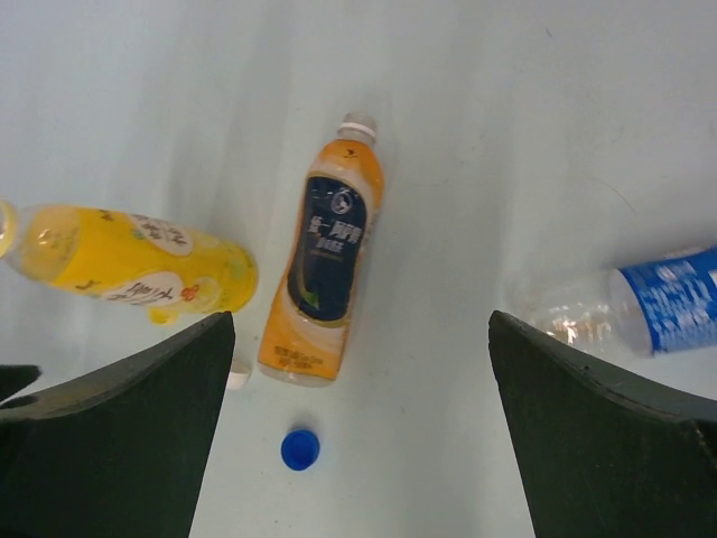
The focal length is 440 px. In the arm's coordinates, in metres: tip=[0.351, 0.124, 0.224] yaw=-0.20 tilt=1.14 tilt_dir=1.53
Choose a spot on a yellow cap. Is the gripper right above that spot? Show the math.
Yellow cap: pixel (8, 215)
Where the gripper would land: (450, 348)
Error right in the picture ≈ -0.182 m
Error up in the picture ≈ 0.059 m
Picture right, in the arm's axes = (cos(yaw), sin(yaw)) = (cos(-0.20), sin(-0.20)) = (0.980, -0.199)
Picture up, in the arm's axes = (-sin(yaw), cos(yaw)) = (0.199, 0.980)
Move = error right × picture right + error up × picture up = -0.182 × (0.980, -0.199) + 0.059 × (0.199, 0.980) = (-0.167, 0.094) m
Target = tip + move = (0.351, 0.124) + (-0.167, 0.094) = (0.184, 0.218) m
Distance to move = √((-0.167)² + 0.094²) = 0.192 m
Lined up (within 0.02 m)? 0.192 ≥ 0.02, so no
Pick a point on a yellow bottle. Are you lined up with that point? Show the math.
Yellow bottle: pixel (309, 318)
Where the gripper would land: (450, 348)
Error right in the picture ≈ -0.091 m
Error up in the picture ≈ 0.021 m
Picture right, in the arm's axes = (cos(yaw), sin(yaw)) = (cos(-0.20), sin(-0.20)) = (0.980, -0.199)
Picture up, in the arm's axes = (-sin(yaw), cos(yaw)) = (0.199, 0.980)
Move = error right × picture right + error up × picture up = -0.091 × (0.980, -0.199) + 0.021 × (0.199, 0.980) = (-0.085, 0.039) m
Target = tip + move = (0.351, 0.124) + (-0.085, 0.039) = (0.266, 0.163) m
Distance to move = √((-0.085)² + 0.039²) = 0.094 m
Lined up (within 0.02 m)? 0.094 ≥ 0.02, so no
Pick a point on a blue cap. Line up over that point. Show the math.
Blue cap: pixel (299, 447)
Where the gripper would land: (450, 348)
Error right in the picture ≈ -0.126 m
Error up in the picture ≈ -0.078 m
Picture right, in the arm's axes = (cos(yaw), sin(yaw)) = (cos(-0.20), sin(-0.20)) = (0.980, -0.199)
Picture up, in the arm's axes = (-sin(yaw), cos(yaw)) = (0.199, 0.980)
Move = error right × picture right + error up × picture up = -0.126 × (0.980, -0.199) + (-0.078) × (0.199, 0.980) = (-0.139, -0.051) m
Target = tip + move = (0.351, 0.124) + (-0.139, -0.051) = (0.212, 0.073) m
Distance to move = √((-0.139)² + (-0.051)²) = 0.148 m
Lined up already (within 0.02 m)? 0.148 ≥ 0.02, so no
